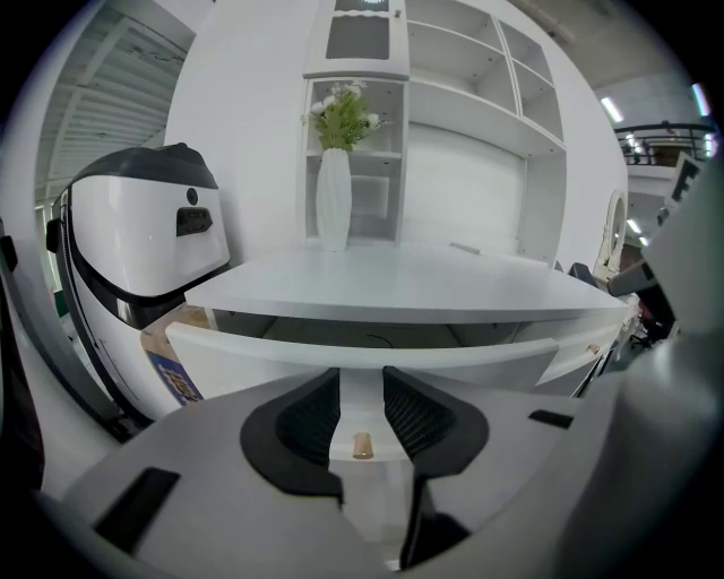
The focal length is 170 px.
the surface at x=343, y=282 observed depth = 7.3 inches
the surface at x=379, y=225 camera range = 26.4 inches
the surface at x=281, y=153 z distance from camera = 22.2 inches
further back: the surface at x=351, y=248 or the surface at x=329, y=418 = the surface at x=351, y=248
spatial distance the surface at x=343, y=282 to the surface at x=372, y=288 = 1.4 inches
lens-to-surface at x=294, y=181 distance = 24.1 inches
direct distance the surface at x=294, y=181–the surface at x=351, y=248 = 18.5 inches
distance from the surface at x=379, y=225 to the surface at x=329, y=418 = 26.7 inches
